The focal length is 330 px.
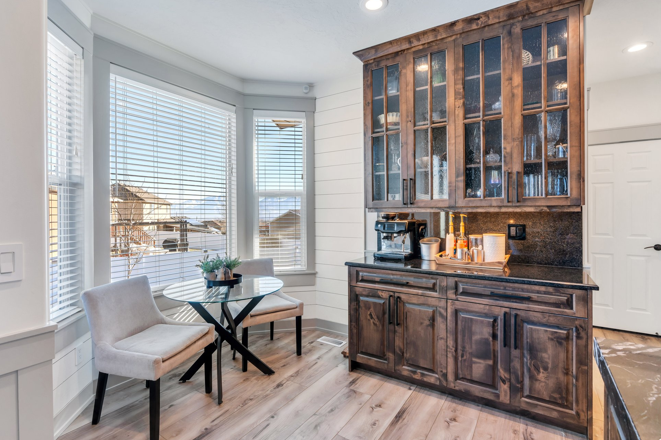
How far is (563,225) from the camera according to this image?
246 centimetres

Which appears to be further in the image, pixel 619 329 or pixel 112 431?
pixel 619 329

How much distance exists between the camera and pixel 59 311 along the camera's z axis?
6.78 feet

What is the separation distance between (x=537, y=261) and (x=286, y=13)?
265cm

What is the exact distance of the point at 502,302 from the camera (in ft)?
7.08

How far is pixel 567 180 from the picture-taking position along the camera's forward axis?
7.06 ft

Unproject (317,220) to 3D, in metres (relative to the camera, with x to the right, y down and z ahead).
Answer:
(-0.15, 0.01, 3.77)

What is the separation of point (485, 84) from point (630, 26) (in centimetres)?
127

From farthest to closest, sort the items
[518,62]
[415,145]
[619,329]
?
[619,329]
[415,145]
[518,62]

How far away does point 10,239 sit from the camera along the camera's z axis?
3.49ft

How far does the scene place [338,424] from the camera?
2.08 meters

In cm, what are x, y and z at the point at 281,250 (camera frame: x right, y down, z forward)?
(-56, 35, 373)

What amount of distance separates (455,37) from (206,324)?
2.90 meters

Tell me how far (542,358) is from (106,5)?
12.2ft

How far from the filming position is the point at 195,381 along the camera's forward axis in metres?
2.59

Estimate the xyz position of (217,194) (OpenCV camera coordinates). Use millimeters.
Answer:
(-1174, -264, 3395)

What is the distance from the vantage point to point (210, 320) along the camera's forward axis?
2447 millimetres

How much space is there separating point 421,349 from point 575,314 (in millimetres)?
992

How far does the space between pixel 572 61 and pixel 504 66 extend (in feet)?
1.26

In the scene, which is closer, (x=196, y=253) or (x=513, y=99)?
(x=513, y=99)

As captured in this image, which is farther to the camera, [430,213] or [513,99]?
[430,213]

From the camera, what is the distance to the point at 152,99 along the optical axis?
284 centimetres

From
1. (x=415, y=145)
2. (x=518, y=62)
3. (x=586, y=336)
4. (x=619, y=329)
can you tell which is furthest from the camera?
(x=619, y=329)
